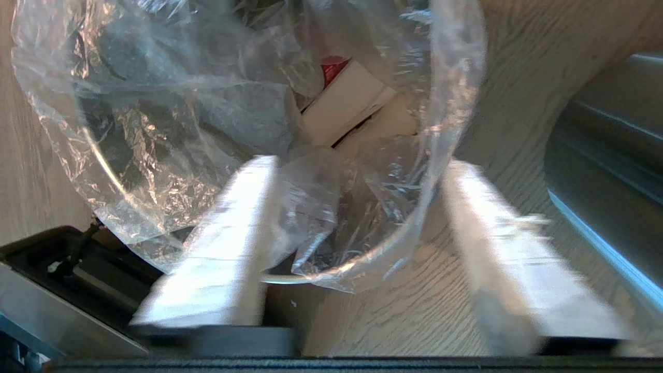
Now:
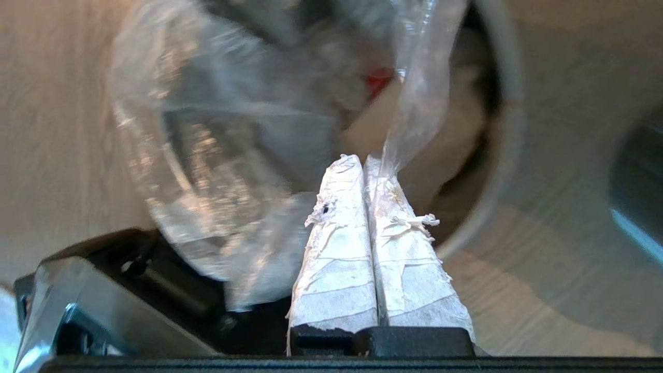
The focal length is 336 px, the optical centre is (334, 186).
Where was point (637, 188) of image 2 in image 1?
[566, 165]
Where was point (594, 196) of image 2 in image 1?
[531, 175]
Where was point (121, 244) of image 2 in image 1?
[48, 244]
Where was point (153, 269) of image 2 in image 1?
[82, 268]
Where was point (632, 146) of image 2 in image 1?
[561, 125]
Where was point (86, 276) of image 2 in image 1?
[5, 280]
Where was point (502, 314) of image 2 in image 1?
[452, 296]
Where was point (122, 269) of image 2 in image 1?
[48, 270]
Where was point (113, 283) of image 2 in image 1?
[35, 285]
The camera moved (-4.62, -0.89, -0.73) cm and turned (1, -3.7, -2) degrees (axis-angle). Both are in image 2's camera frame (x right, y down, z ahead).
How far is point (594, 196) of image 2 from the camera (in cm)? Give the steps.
In image 1: (531, 175)
Lens distortion: small
Corrected for the turn = (531, 175) rotated by (-1, 3.7, 2) degrees = (561, 188)
Parallax in x = 561 - 594 = -33 px
Pixels from centre = 561 - 334 = 227 px
Depth = (focal length × move right - pixels from centre × move ahead) / parallax = (336 × (-4.62) - 227 × (-0.73)) / (-33) = (-1552.32 - (-165.71)) / (-33) = -1386.61 / (-33) = 42.0 cm
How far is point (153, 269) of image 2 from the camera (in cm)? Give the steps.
In image 1: (82, 268)
Lens distortion: small
Corrected for the turn = (82, 268) rotated by (-1, 3.7, 2) degrees = (111, 262)
Parallax in x = 111 - 153 = -42 px
Pixels from centre = 111 - 334 = -223 px
Depth = (focal length × move right - pixels from centre × move ahead) / parallax = (336 × (-4.62) - (-223) × (-0.73)) / (-42) = (-1552.32 - 162.79) / (-42) = -1715.11 / (-42) = 40.8 cm
